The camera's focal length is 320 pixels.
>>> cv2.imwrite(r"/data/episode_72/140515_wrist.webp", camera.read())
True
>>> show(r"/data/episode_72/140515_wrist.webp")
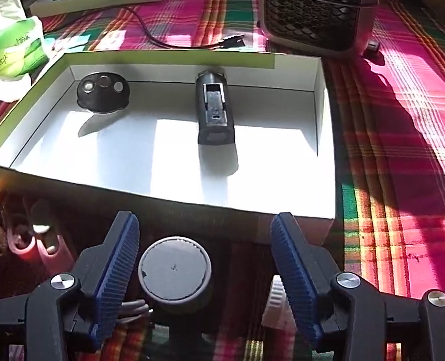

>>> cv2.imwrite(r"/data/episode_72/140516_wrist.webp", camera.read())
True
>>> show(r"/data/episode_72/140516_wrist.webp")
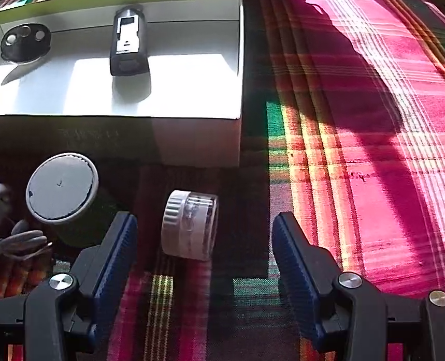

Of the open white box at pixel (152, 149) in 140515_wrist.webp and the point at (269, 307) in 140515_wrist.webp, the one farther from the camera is the open white box at pixel (152, 149) in 140515_wrist.webp.
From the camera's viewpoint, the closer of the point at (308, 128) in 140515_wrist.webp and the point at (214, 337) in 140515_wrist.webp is the point at (214, 337) in 140515_wrist.webp.
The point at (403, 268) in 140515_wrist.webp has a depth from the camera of 6 inches.
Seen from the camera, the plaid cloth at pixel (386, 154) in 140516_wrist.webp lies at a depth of 6 inches.
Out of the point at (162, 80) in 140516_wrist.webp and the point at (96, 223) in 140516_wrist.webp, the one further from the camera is the point at (162, 80) in 140516_wrist.webp.
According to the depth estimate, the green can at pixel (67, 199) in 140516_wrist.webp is 5 inches from the camera.
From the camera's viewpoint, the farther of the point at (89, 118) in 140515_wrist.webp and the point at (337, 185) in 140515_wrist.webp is the point at (89, 118) in 140515_wrist.webp.
